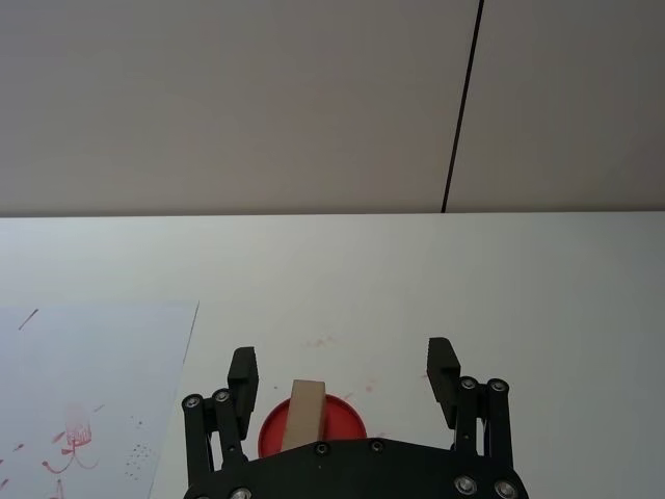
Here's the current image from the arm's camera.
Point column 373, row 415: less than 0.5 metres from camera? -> Yes
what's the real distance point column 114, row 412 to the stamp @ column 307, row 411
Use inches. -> 5.5 inches
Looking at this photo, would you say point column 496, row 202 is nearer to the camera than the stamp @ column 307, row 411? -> No
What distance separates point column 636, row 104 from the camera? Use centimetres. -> 38.7 centimetres
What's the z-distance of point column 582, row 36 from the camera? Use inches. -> 13.7 inches
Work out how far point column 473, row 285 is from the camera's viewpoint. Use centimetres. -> 37.0 centimetres
